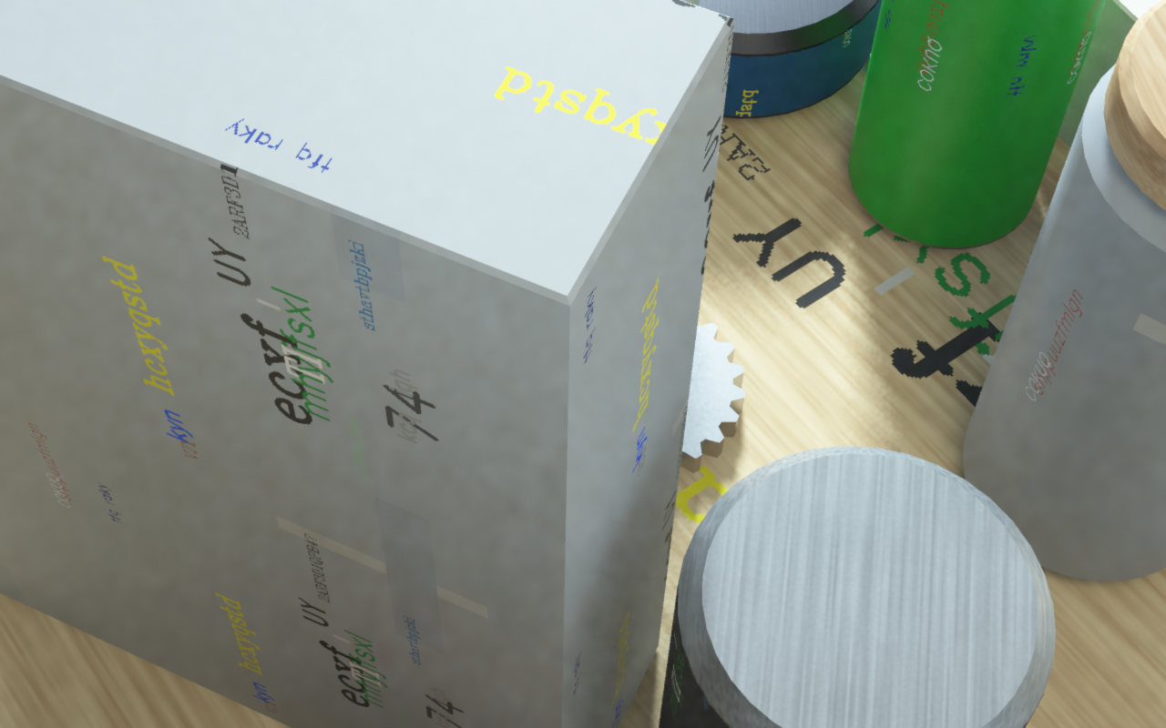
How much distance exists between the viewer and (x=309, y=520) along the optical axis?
1.092 ft

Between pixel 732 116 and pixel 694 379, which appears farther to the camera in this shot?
pixel 732 116

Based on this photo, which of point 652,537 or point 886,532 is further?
point 652,537

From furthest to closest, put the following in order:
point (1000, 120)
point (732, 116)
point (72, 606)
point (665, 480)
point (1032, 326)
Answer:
point (732, 116), point (1000, 120), point (72, 606), point (1032, 326), point (665, 480)

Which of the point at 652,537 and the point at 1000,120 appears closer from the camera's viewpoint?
the point at 652,537

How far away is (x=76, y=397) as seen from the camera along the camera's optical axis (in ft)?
1.100

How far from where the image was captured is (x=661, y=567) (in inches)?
15.92

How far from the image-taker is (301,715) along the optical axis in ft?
1.393

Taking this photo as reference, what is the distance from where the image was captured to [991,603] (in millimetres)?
322

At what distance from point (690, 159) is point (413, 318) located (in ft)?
0.160

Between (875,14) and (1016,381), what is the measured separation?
15.1 cm

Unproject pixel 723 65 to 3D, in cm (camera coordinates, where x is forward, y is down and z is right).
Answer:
(27.3, -4.4, 2.1)

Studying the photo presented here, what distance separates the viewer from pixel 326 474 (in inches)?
12.37

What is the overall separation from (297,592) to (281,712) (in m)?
0.075

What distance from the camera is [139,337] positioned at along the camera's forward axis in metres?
0.304

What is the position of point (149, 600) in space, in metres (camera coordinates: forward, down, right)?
(0.407, 0.052, -0.095)

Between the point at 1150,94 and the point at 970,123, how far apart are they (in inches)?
4.74

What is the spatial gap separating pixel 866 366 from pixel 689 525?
69mm

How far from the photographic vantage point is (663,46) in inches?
10.37

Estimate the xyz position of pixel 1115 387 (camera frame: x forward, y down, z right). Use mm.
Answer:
(390, 5, 111)

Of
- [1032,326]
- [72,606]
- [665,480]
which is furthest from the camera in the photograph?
[72,606]

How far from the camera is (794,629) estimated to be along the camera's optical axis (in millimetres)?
318

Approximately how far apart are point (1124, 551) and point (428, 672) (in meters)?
0.176
